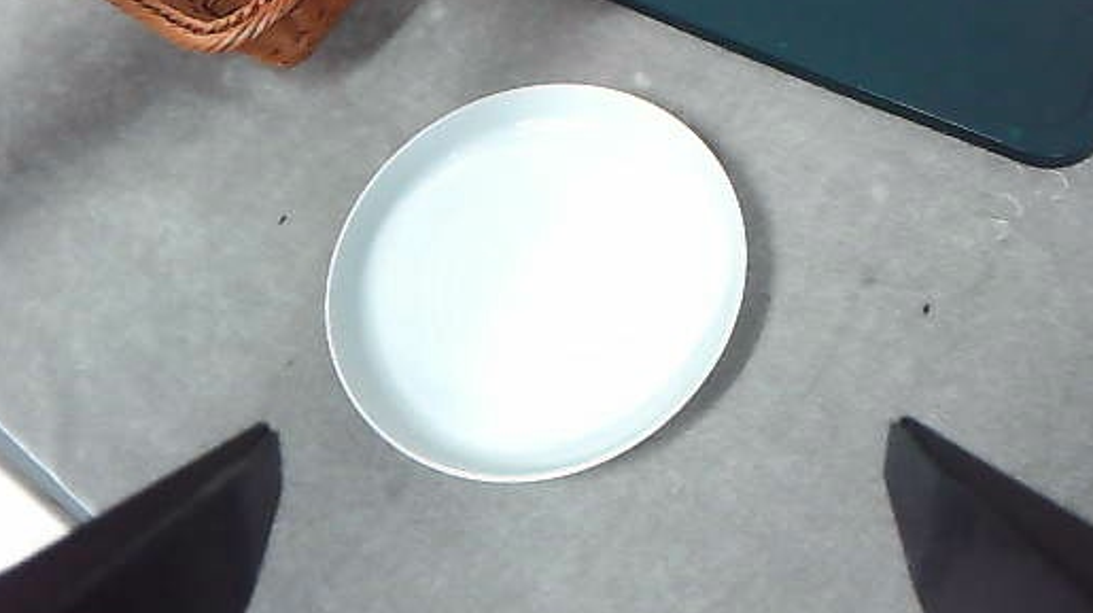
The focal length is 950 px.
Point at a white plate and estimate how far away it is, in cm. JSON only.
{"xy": [535, 283], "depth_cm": 41.9}
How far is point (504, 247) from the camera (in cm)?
43.0
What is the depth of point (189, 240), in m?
0.477
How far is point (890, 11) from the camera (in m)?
0.439
